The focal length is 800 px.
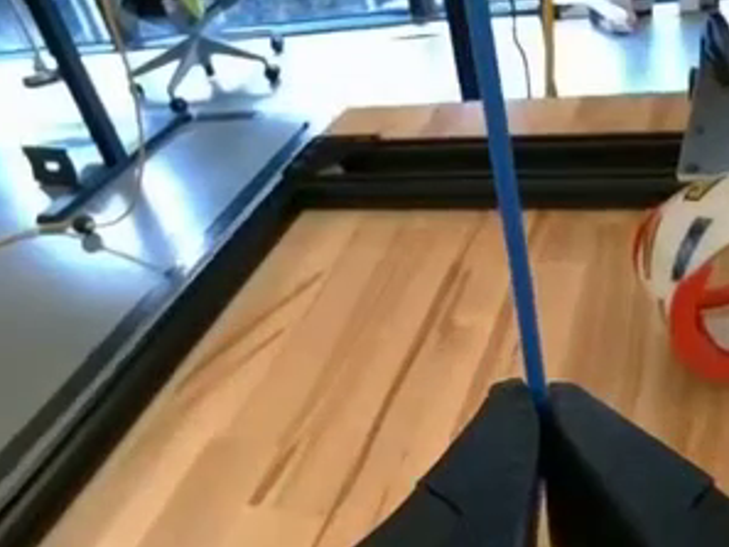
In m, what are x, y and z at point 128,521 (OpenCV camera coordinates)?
(-0.114, 0.121, 0.398)

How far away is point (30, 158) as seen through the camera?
3.005m

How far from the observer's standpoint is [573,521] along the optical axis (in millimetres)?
83

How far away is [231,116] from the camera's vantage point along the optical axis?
10.293ft

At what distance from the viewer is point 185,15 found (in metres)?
3.122

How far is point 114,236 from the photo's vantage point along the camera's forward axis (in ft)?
8.359

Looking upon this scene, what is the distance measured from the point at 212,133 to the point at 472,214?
2613 millimetres

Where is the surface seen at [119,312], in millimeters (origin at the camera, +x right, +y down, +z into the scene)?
(-638, 106, 2177)

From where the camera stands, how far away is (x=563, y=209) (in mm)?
527

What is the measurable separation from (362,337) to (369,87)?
8.690ft

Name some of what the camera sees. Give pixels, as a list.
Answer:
- cord [497,168]

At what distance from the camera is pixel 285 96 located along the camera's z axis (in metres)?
3.173

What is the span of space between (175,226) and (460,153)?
2.015m

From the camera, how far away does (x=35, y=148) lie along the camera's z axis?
117.63 inches

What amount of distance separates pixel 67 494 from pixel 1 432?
161.1cm

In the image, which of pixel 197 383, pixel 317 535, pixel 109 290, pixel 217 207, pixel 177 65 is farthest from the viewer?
pixel 177 65

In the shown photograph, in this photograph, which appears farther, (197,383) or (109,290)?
(109,290)

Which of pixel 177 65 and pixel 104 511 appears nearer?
pixel 104 511
